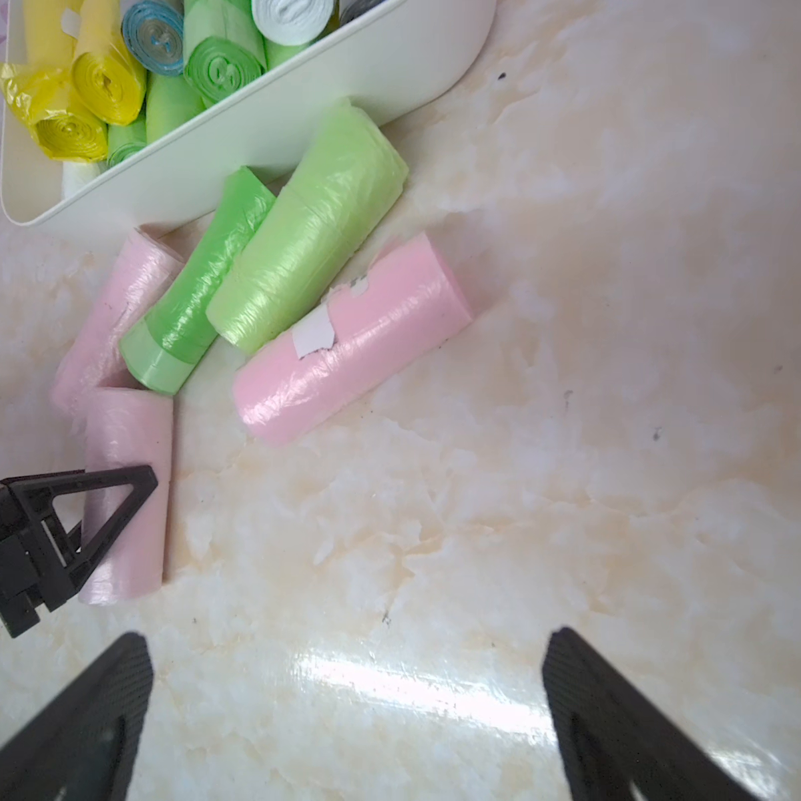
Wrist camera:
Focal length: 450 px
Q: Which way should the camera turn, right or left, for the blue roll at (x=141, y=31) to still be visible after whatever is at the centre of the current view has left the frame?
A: left
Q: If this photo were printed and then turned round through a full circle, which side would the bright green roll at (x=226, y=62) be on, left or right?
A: left
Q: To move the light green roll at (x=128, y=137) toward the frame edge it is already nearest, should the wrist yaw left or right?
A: right
